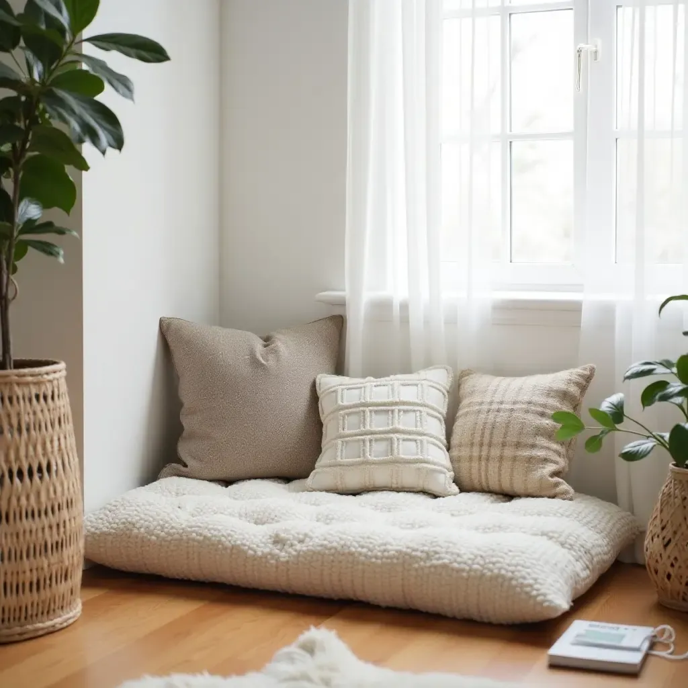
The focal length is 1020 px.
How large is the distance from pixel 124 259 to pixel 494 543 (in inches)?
48.6

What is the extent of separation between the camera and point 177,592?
7.87 ft

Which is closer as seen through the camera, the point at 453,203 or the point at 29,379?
the point at 29,379

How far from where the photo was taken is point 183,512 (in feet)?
8.21

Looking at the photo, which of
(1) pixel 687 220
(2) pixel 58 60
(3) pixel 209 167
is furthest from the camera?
(3) pixel 209 167

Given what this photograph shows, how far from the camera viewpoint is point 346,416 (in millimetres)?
2752

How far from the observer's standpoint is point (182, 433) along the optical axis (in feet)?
9.68

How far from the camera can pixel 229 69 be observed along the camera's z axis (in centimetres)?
318

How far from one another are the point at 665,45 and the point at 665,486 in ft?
3.68

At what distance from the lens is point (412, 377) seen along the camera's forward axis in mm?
2791

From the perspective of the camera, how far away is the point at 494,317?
2.88 m

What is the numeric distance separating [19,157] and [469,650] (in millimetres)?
1343

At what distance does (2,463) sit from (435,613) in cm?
96

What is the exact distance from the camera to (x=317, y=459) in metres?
2.85

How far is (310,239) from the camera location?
3.13 metres

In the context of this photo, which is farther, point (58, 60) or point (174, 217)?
point (174, 217)

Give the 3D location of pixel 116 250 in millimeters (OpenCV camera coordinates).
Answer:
(-595, -245, 2680)

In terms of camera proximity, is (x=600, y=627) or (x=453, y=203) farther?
(x=453, y=203)

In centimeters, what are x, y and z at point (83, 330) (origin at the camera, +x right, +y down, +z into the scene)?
(-65, -3, 257)

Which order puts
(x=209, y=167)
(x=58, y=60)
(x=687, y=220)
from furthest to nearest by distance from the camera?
(x=209, y=167)
(x=687, y=220)
(x=58, y=60)

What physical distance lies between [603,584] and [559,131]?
1.27 m

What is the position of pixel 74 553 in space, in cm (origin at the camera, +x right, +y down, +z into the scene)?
(-58, 45, 220)

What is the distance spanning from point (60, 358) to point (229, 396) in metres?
0.48
